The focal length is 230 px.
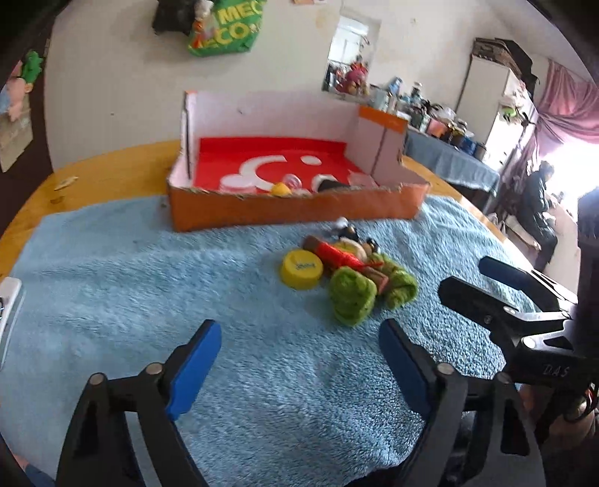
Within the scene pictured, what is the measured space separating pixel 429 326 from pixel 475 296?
0.067 m

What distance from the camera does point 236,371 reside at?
11.4 cm

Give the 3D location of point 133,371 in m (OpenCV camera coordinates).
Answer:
(-0.097, 0.065, 0.096)

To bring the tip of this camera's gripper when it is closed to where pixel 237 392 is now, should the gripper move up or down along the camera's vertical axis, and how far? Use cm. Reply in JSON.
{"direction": "down", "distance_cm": 3.6}

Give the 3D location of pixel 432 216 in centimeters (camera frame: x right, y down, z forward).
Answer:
(19.0, -6.3, 28.8)

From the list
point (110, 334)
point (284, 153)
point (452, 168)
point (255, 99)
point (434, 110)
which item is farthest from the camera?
point (434, 110)

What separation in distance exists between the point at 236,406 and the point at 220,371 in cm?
2.2

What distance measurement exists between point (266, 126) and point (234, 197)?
22.8cm

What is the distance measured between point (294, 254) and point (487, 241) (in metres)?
0.324

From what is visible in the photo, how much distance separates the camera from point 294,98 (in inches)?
11.83

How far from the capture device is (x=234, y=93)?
0.876 feet

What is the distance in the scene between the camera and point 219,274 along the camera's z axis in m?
0.158

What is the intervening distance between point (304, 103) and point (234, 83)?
3.251ft

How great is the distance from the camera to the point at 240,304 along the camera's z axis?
146 mm

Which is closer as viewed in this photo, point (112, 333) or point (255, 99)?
point (112, 333)

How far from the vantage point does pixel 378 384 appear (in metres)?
0.120

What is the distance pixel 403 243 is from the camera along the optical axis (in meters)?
0.226

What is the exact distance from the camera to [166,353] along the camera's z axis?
0.111 metres

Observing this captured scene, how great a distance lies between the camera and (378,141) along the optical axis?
1.016 feet

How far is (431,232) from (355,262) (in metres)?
0.165

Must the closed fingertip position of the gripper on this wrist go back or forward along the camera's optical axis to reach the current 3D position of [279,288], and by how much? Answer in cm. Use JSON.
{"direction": "forward", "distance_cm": 3.0}

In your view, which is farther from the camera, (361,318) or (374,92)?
(374,92)

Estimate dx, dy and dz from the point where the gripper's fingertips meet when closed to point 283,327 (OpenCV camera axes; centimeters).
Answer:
(-1.0, 0.7, 0.9)

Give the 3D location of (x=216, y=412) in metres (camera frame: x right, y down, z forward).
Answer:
(-0.043, 0.080, 0.095)

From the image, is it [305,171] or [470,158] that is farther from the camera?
[470,158]

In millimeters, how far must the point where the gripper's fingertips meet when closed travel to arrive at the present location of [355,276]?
43

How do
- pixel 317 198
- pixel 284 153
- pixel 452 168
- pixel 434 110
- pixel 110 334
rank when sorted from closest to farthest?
1. pixel 110 334
2. pixel 317 198
3. pixel 284 153
4. pixel 452 168
5. pixel 434 110
